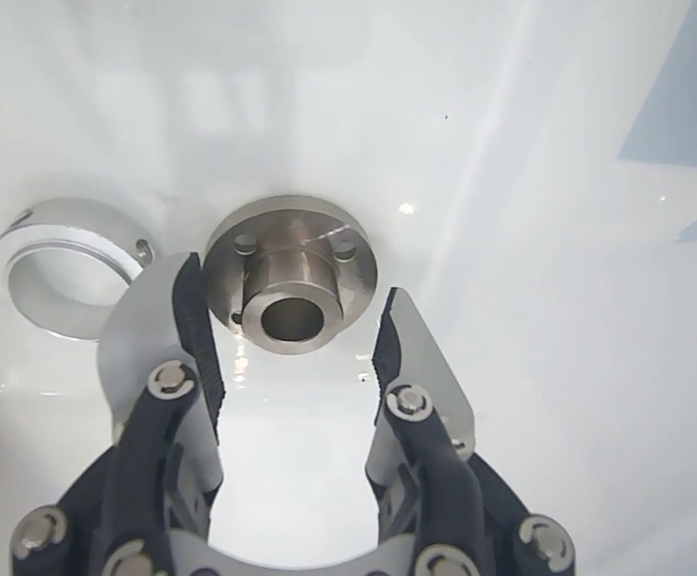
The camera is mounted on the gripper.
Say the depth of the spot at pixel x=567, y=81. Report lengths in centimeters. 11.5cm
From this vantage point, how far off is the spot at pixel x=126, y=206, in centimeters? 11.4cm
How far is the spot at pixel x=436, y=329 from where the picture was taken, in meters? 0.168m
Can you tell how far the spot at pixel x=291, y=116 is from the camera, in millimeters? 108mm
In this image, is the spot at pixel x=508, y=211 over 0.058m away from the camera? Yes
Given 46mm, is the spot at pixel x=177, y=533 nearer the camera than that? No
